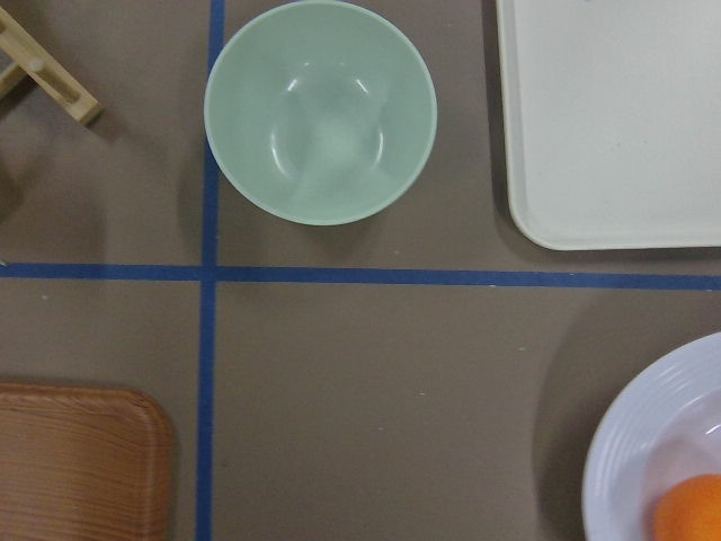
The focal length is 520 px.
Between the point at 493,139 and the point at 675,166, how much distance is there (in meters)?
0.13

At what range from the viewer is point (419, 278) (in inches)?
13.86

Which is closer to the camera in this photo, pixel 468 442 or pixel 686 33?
pixel 468 442

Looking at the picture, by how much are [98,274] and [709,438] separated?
0.40 metres

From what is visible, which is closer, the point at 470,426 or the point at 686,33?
the point at 470,426

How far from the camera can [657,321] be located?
35.2 centimetres

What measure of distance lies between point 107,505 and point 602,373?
328 mm

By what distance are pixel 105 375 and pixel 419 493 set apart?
0.722 ft

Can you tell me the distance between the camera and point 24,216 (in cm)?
35.3

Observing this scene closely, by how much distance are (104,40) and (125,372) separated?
0.23 metres

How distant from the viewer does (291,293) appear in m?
0.35

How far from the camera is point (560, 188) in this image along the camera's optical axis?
0.36 meters

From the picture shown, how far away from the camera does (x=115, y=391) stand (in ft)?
1.11

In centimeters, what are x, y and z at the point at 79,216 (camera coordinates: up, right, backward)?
(3.8, -19.0, -35.3)

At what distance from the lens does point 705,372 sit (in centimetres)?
32.2

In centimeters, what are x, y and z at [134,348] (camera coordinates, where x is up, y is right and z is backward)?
(-5.0, -14.9, -34.6)

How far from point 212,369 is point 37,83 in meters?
0.23

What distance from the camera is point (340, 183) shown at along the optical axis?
34.6cm

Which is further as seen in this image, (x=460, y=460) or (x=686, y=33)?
(x=686, y=33)

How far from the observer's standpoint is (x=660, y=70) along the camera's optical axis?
1.196 ft

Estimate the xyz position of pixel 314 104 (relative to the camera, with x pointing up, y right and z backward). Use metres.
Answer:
(0.112, -0.030, -0.346)
